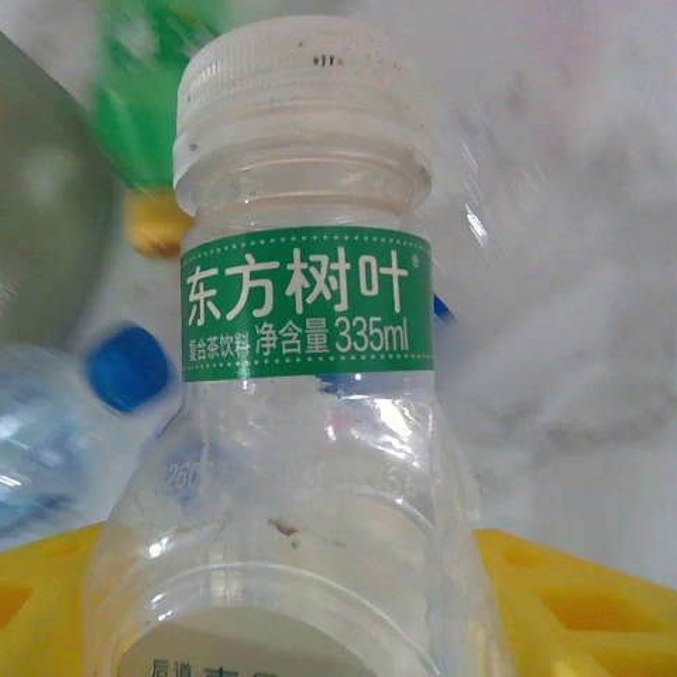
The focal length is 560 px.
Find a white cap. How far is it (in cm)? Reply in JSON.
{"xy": [285, 78], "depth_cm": 7.9}
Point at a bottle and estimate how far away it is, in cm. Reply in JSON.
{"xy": [285, 536], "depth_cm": 6.4}
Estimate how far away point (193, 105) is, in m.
0.087
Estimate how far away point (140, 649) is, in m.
0.059
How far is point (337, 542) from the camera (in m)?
0.064
